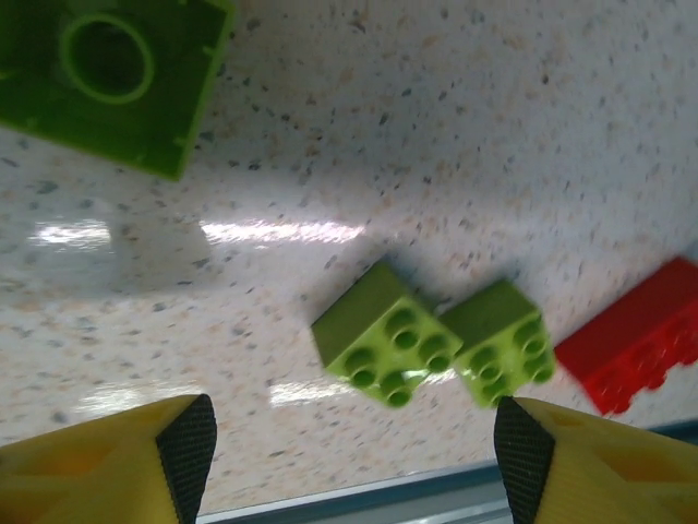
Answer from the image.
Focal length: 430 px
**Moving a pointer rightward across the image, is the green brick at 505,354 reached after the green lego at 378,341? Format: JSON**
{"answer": "yes"}

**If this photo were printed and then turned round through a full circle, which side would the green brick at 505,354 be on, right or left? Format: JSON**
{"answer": "right"}

